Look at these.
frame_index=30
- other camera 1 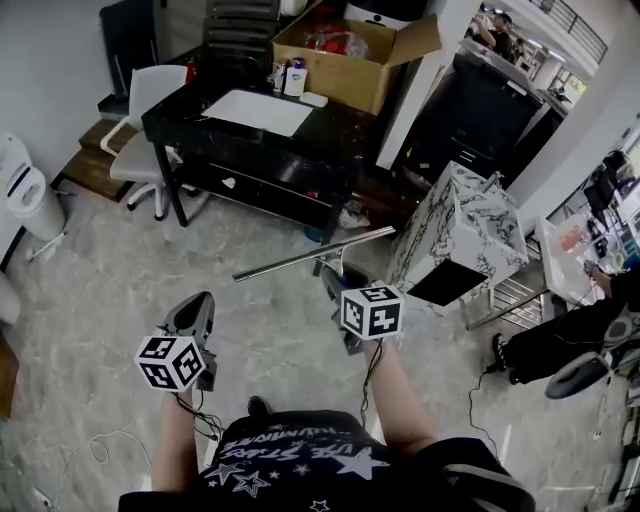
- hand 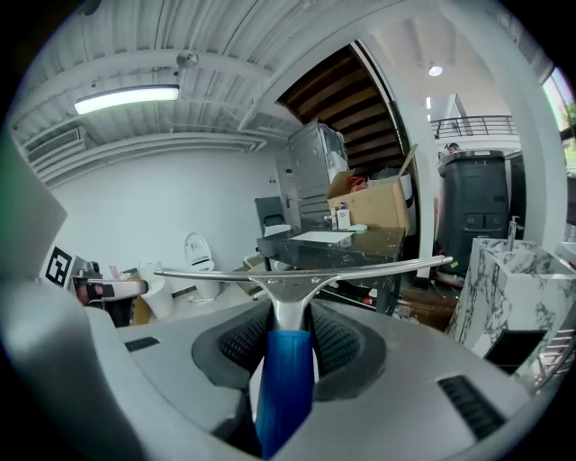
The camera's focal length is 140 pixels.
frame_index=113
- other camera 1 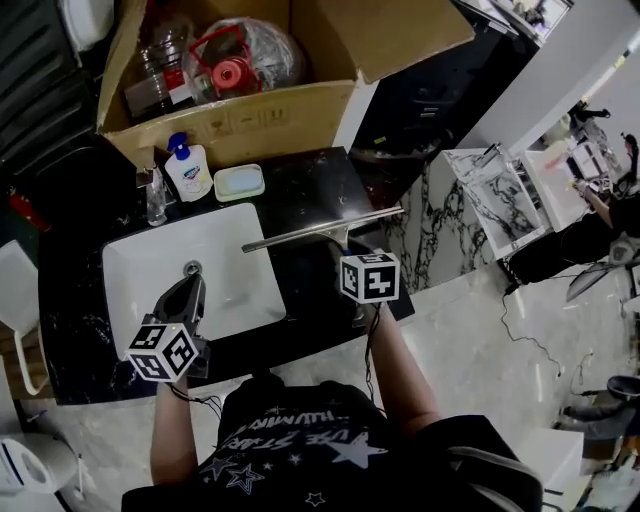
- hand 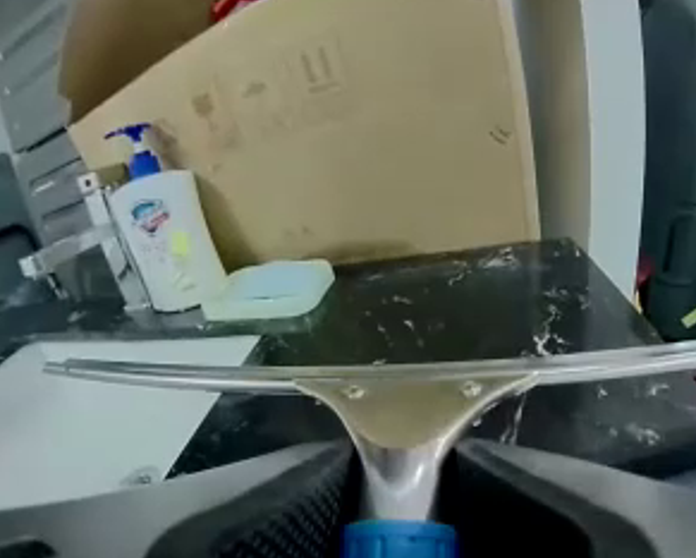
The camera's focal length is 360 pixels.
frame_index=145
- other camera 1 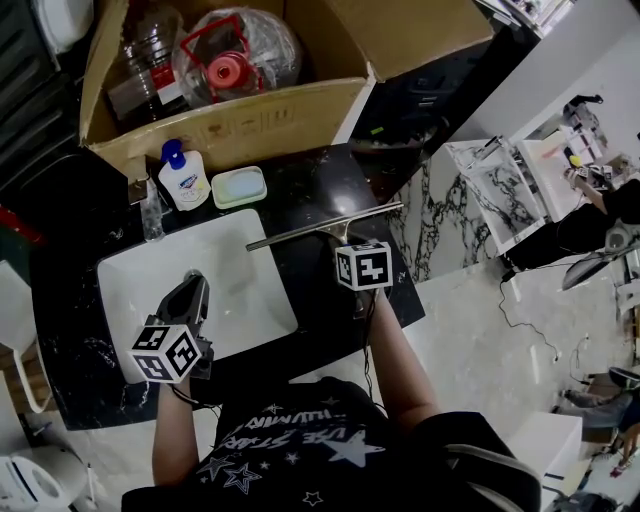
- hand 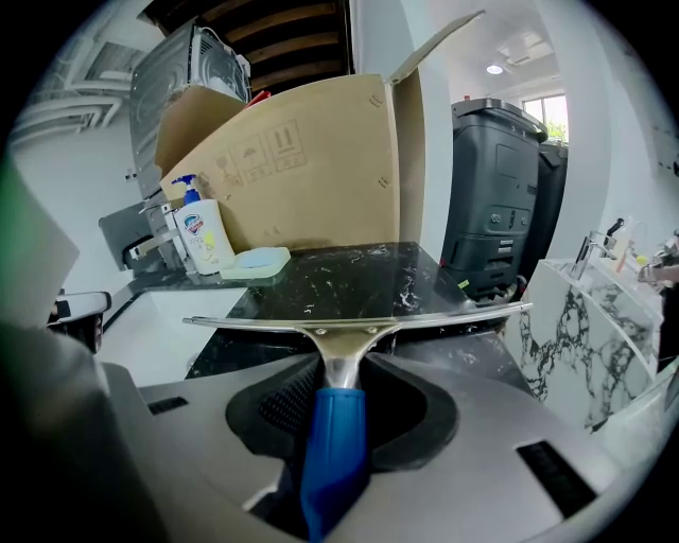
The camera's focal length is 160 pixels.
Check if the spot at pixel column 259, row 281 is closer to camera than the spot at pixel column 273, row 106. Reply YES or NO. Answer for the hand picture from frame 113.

NO

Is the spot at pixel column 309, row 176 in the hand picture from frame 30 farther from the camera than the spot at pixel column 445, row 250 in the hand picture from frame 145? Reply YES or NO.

YES

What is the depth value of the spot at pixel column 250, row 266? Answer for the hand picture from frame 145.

~0.9 ft

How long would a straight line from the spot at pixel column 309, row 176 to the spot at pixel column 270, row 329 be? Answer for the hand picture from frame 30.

~5.4 ft

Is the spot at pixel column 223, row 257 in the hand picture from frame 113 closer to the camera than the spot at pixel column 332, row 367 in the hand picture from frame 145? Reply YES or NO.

NO

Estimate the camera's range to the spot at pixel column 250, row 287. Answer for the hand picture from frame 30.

~6.5 ft

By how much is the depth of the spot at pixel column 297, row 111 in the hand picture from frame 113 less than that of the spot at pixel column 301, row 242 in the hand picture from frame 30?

1.7 ft

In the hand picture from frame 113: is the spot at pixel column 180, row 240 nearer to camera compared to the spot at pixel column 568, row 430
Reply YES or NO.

NO

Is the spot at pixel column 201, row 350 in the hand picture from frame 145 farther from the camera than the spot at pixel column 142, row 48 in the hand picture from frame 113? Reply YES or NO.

NO

